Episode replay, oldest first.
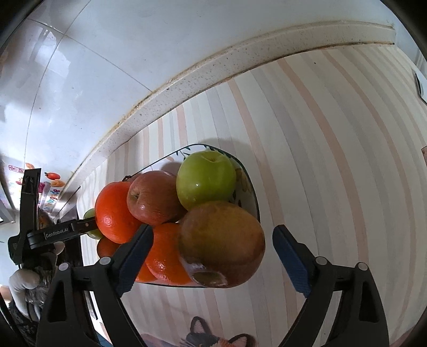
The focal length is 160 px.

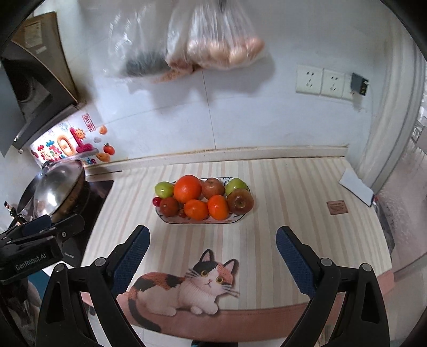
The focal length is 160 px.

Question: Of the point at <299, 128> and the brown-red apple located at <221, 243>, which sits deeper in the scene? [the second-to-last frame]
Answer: My answer is the point at <299, 128>.

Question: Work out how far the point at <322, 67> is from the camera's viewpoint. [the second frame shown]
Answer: That's 30.7 cm.

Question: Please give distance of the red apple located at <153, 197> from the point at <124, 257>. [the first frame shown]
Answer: That's roughly 8.1 cm.

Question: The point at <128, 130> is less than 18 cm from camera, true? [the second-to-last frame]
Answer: nope

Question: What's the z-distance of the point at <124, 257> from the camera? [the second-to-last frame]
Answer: About 7.1 cm from the camera.

